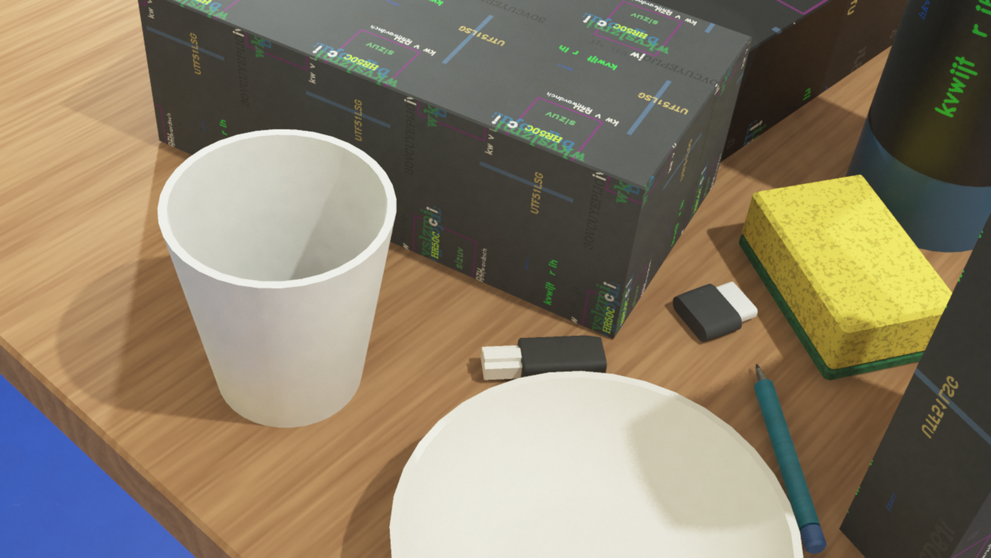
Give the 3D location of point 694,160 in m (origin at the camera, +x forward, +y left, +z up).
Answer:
(0.525, -0.083, 0.050)

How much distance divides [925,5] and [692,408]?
199 mm

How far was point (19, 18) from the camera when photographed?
2.127 ft

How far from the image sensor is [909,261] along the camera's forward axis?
1.705ft

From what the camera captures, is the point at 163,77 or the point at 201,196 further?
the point at 163,77

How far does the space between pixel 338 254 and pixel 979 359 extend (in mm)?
237

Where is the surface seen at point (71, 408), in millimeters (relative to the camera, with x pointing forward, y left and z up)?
(478, 162, -50)

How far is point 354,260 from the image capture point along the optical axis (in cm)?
41.6

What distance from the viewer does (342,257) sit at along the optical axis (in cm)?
48.5

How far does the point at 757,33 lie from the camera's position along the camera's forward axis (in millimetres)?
569

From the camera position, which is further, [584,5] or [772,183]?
[772,183]

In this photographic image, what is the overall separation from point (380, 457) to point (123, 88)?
257 mm

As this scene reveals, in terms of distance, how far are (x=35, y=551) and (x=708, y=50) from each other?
1158 mm

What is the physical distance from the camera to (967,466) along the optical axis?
1.284ft

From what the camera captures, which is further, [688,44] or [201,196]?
[688,44]

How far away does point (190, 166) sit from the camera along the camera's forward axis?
1.456 ft

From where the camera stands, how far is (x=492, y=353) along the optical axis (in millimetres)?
495

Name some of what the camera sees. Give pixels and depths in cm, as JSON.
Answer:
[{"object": "plug", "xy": [543, 357], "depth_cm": 49.5}, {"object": "cup", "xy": [281, 235], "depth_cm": 48.6}]
